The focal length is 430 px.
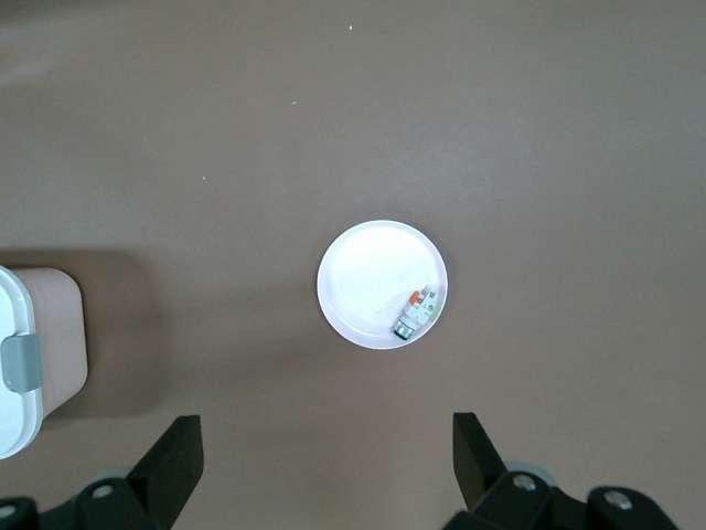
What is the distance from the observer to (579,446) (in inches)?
25.19

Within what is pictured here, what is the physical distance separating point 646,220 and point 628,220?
0.027m

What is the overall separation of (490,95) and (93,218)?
23.44 inches

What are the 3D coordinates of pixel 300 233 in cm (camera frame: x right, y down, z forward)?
(-7.9, -4.8, 61.6)

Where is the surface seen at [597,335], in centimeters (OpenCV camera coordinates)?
(35.5, 10.0, 62.3)

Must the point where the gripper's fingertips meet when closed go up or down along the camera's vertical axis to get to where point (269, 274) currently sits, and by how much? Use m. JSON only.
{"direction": "up", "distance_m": 0.049}

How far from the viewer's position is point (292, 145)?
0.603 metres

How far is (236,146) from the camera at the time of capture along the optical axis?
60.5cm

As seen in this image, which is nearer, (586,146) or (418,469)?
(586,146)

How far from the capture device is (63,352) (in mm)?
566

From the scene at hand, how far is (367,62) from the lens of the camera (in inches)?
23.24

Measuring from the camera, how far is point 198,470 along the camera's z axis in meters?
0.146

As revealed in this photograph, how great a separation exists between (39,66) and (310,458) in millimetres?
691

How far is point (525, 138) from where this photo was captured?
0.597 metres

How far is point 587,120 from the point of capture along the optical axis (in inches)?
23.34

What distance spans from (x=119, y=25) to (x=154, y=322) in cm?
42.3

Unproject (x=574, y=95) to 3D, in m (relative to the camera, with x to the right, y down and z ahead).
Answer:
(0.305, -0.239, 0.590)

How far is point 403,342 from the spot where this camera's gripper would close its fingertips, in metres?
0.453

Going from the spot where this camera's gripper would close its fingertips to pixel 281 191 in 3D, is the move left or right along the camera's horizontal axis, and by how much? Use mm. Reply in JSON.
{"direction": "left", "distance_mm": 94}

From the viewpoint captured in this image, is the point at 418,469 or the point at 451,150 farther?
the point at 418,469

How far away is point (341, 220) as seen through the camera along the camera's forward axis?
2.010ft

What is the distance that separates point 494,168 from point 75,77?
60.7cm

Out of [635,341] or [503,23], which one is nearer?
[503,23]

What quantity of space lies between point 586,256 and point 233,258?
51.0 centimetres

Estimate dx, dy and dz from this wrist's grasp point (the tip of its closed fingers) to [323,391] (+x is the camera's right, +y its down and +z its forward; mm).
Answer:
(-37, 126, 474)
